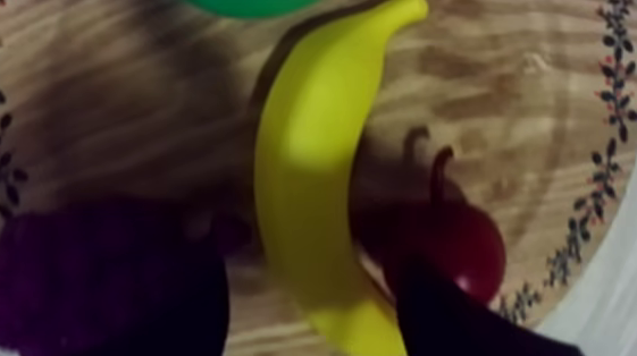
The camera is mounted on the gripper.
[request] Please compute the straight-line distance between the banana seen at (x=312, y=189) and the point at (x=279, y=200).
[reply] 0.4 inches
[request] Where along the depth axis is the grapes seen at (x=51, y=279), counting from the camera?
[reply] 5.0 inches
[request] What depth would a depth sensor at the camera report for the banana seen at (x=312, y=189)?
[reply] 5.6 inches
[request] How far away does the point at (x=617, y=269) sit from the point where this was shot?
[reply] 8.9 inches
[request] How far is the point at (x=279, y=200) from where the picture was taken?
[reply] 5.6 inches
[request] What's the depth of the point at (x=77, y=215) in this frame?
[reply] 5.5 inches
